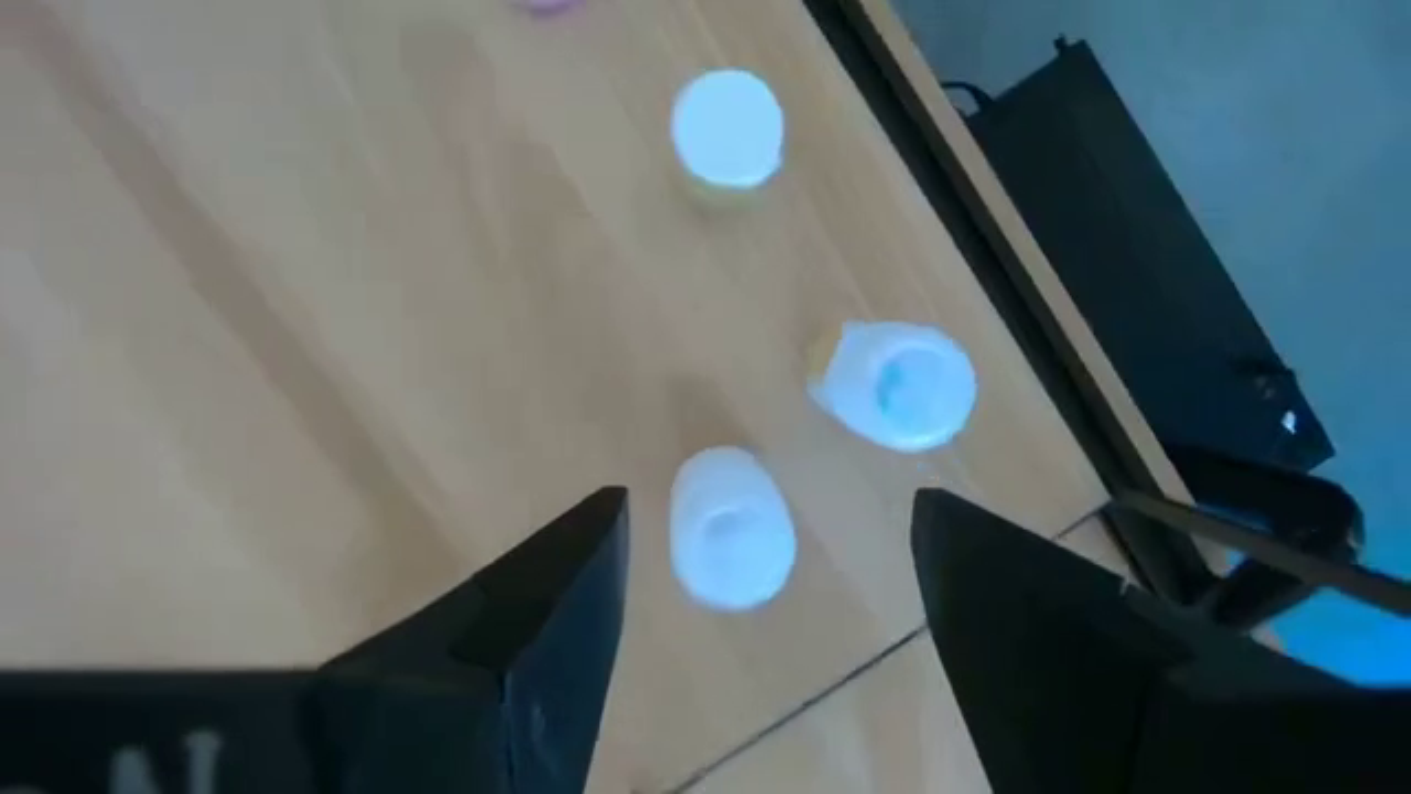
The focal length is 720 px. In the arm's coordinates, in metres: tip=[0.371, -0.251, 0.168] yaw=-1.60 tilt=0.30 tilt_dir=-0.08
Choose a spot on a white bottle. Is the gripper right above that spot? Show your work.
White bottle: at (894, 384)
Where the gripper would land: (729, 421)
Error right in the image ≈ 0.038 m
Error up in the image ≈ 0.015 m
Image right, in the arm's axes = (cos(yaw), sin(yaw)) = (cos(-1.60), sin(-1.60)) = (-0.029, -1.000)
Image up, in the arm's axes = (-sin(yaw), cos(yaw)) = (1.000, -0.029)
Move = error right · image right + error up · image up = 0.038 · (-0.029, -1.000) + 0.015 · (1.000, -0.029) = (0.014, -0.038) m
New position = tip + move = (0.371, -0.251) + (0.014, -0.038) = (0.385, -0.289) m
Length of the move = √(0.014² + (-0.038)²) = 0.040 m
Lined up (within 0.02 m)? 0.040 ≥ 0.02, so no
